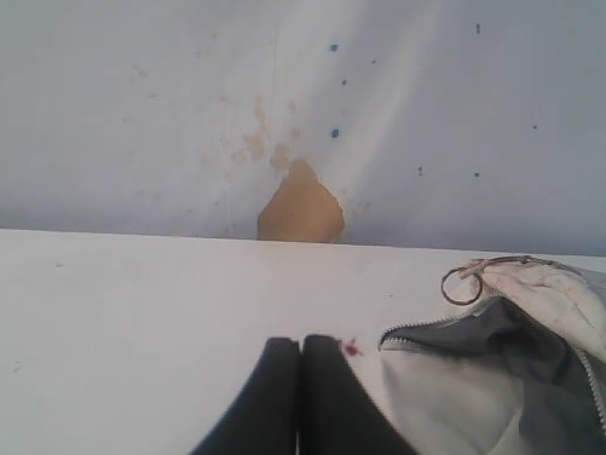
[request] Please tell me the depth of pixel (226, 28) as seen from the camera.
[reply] I'd estimate 70.7 centimetres.
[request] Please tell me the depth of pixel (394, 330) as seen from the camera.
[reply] I'd estimate 51.2 centimetres.
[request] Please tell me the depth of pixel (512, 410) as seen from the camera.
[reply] I'd estimate 43.1 centimetres.
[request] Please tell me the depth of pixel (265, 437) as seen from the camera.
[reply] I'd estimate 8.0 centimetres.
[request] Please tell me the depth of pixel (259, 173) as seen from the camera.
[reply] I'd estimate 79.8 centimetres.
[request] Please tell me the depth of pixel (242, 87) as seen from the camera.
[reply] I'd estimate 74.3 centimetres.
